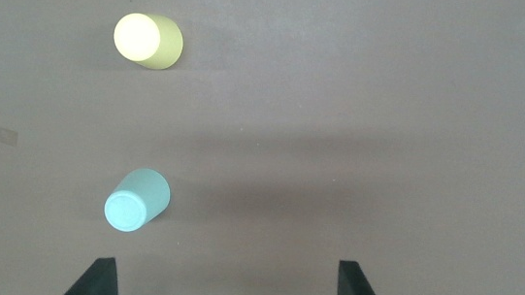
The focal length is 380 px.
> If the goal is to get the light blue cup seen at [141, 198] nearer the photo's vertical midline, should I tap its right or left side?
left
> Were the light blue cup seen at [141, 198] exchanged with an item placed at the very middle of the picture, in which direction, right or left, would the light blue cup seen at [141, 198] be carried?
right
